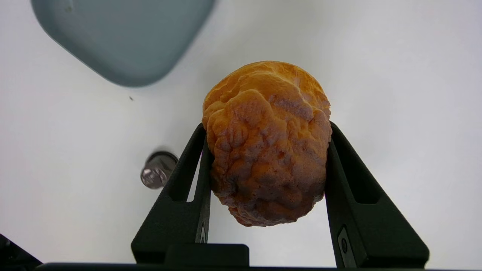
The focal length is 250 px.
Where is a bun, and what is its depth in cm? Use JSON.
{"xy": [266, 104], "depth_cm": 9.6}
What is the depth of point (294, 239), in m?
0.242
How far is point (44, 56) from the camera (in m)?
0.225
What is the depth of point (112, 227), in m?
0.244
